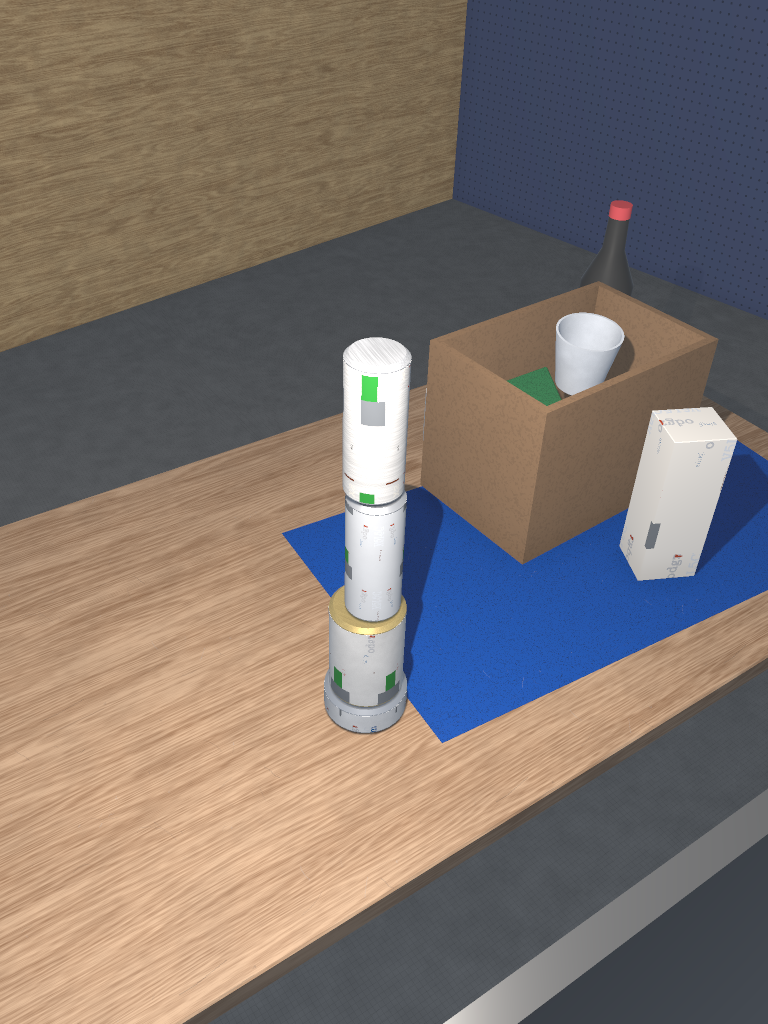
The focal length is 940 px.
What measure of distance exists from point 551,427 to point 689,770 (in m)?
1.224

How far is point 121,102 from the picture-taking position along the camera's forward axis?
10.331 feet

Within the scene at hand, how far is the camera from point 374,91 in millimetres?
3893

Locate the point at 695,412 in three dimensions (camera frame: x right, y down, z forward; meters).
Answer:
(0.353, -0.113, 1.068)

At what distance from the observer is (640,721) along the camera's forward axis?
978 millimetres

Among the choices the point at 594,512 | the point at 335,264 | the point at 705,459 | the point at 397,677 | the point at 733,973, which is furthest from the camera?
the point at 335,264

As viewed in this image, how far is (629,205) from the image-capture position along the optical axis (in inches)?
51.16

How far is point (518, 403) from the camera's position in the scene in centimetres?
105.8

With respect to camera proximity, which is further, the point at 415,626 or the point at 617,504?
the point at 617,504

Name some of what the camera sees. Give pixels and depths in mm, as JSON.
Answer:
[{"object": "cup", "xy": [581, 362], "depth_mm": 1161}]

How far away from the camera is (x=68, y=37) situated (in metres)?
2.929

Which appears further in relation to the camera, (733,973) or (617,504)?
(617,504)

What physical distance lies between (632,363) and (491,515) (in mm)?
310

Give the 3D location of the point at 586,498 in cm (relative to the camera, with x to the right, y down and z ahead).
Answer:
(25.2, -1.7, 117.6)

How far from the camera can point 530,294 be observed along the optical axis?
3749 mm

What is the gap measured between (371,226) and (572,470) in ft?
11.061

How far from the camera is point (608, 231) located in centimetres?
131.9

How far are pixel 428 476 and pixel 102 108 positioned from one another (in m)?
2.460
